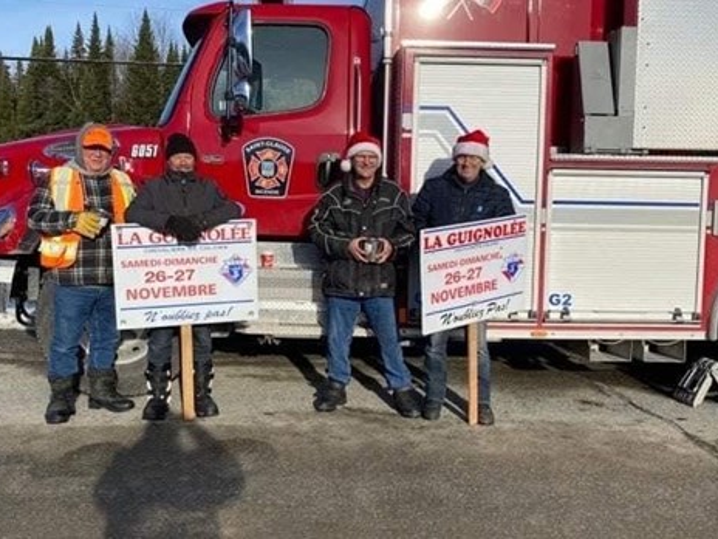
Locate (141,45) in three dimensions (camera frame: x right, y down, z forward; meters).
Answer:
(-9.89, -10.18, 41.27)

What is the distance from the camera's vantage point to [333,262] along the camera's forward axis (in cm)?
588

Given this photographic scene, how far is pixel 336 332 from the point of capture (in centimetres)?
596

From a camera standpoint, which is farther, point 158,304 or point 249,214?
point 249,214

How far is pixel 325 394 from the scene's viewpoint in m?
6.07

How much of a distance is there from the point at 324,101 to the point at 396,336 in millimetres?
1782

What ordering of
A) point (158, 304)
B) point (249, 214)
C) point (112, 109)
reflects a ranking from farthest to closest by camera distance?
point (112, 109)
point (249, 214)
point (158, 304)

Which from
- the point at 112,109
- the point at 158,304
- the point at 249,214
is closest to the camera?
the point at 158,304

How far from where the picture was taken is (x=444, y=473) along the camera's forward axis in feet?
16.1

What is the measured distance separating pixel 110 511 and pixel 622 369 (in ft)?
16.0

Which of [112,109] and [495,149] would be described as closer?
[495,149]

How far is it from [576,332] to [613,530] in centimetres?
226

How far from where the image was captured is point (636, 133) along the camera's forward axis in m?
6.24

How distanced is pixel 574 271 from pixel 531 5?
6.53 feet

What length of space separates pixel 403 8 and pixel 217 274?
2371 mm

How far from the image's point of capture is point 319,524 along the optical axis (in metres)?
4.18

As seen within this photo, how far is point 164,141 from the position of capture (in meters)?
6.54

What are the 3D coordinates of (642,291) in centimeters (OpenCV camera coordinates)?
(192, 15, 631)

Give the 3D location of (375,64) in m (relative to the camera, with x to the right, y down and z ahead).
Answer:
(0.12, -1.50, 6.72)

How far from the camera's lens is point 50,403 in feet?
18.8

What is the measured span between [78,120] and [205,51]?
167ft

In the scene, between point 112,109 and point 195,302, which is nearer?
point 195,302

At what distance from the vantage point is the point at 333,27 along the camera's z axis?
6.57 meters
